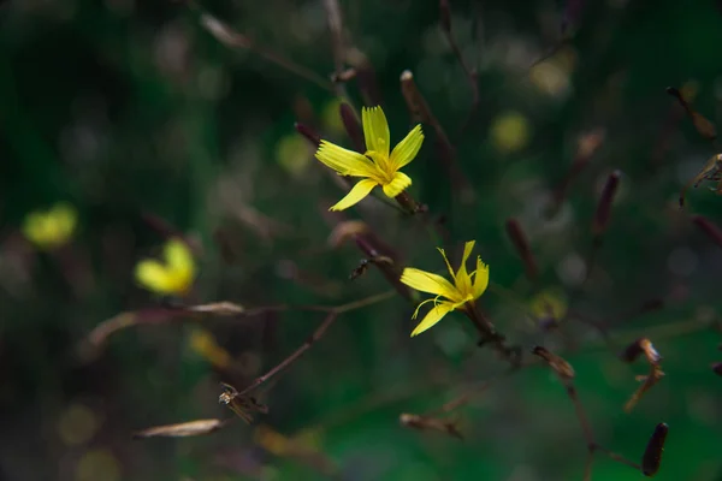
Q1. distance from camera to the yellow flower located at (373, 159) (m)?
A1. 0.149 m

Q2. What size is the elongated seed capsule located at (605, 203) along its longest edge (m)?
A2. 0.011 m

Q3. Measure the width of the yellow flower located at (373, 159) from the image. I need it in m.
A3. 0.017 m

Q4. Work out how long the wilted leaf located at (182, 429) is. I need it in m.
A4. 0.014 m

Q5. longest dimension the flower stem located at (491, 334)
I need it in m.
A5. 0.012 m

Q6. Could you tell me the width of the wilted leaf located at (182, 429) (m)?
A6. 0.002 m

